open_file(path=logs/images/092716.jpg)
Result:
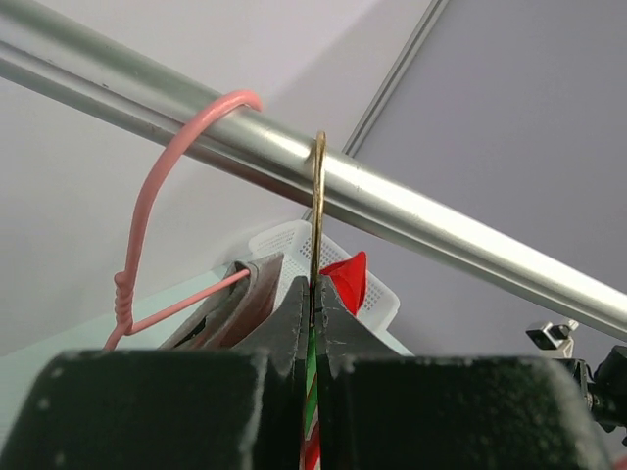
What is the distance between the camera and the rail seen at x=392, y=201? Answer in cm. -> about 11.9 cm
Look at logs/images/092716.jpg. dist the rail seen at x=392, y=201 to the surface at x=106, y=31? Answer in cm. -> about 35.8 cm
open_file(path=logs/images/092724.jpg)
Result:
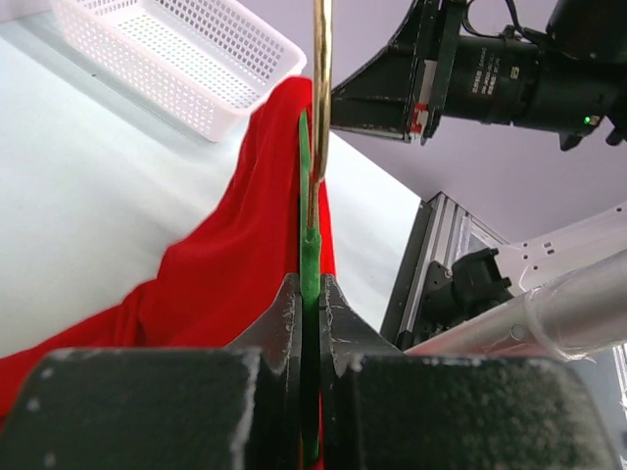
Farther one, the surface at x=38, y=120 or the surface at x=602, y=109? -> the surface at x=38, y=120
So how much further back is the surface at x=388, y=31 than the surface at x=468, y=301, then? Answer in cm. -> about 14.0 cm
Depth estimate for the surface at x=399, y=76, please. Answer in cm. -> about 27.5 cm
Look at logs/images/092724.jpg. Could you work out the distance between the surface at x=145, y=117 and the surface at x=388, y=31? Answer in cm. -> about 44.2 cm
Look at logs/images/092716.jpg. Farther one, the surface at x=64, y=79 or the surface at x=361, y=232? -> the surface at x=361, y=232
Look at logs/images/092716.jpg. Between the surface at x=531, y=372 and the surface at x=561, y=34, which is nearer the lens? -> the surface at x=531, y=372
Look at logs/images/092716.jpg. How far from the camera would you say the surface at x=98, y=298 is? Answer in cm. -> about 61.0 cm
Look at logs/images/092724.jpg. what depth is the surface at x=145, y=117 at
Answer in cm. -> about 57.2 cm
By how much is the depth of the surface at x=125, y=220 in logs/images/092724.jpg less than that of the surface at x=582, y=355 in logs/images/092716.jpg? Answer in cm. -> 38.8 cm
